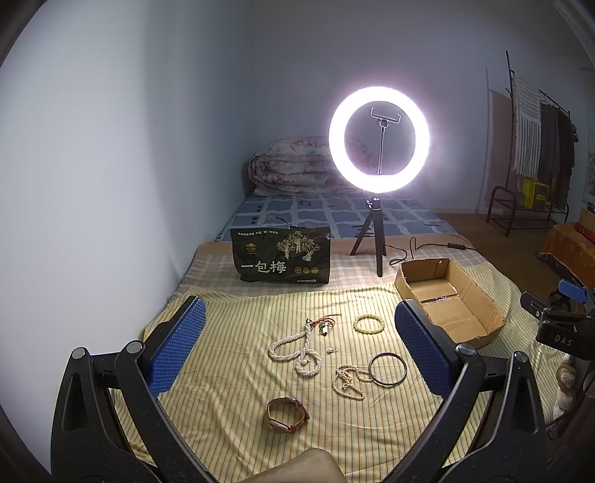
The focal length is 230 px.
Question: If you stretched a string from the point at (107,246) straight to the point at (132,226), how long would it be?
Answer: 8.6 cm

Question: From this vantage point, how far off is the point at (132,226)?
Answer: It's roughly 38.9 cm from the lens.

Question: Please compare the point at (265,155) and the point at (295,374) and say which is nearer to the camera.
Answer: Going with the point at (295,374).

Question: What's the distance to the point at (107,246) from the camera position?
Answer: About 31.2 cm from the camera.

